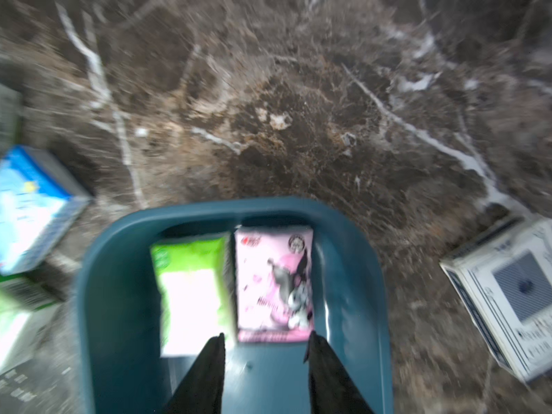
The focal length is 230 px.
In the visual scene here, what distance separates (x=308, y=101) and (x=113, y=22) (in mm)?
164

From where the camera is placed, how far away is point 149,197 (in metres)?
0.182

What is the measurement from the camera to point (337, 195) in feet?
0.603

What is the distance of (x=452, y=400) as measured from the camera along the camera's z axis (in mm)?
189

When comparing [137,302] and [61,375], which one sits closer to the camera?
[137,302]

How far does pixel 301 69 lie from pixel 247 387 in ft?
0.783

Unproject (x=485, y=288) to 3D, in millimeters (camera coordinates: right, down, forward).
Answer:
(144, 53, 168)

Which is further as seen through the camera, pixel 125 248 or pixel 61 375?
pixel 61 375

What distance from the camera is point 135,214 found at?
11.9 centimetres

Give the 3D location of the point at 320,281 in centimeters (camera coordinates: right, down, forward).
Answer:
(3.4, 5.5, 18.3)

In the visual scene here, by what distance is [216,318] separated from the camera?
150 mm

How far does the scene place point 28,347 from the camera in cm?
17.1

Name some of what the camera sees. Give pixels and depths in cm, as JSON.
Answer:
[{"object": "green pack", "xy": [192, 291], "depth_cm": 14.7}, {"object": "dark square", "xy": [524, 297], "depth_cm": 16.8}, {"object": "pink cartoon pack", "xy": [274, 283], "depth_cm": 15.0}]

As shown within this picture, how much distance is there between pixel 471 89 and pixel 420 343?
0.185 m

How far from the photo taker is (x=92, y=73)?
0.179 metres

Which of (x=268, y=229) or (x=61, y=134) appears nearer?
(x=268, y=229)

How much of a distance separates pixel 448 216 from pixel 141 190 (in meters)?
0.241

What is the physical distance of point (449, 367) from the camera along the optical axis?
18.8 cm
